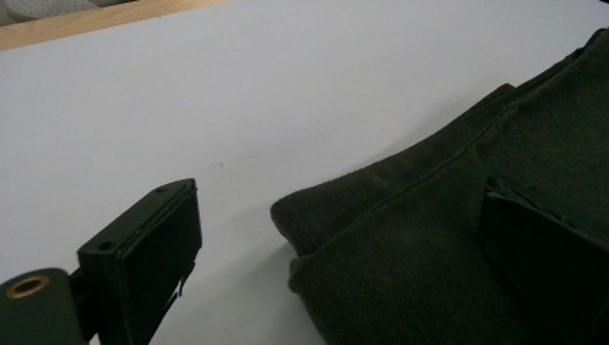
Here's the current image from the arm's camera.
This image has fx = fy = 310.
depth reading for the point at (x=73, y=145) (cm): 16.0
the point at (x=361, y=84) camera range (cm): 20.6
viewer distance to the point at (x=15, y=131) (cm): 16.5
camera-to-point at (x=237, y=289) distance (cm): 11.6
closer to viewer the point at (x=371, y=25) vs the point at (x=289, y=304): point at (x=289, y=304)
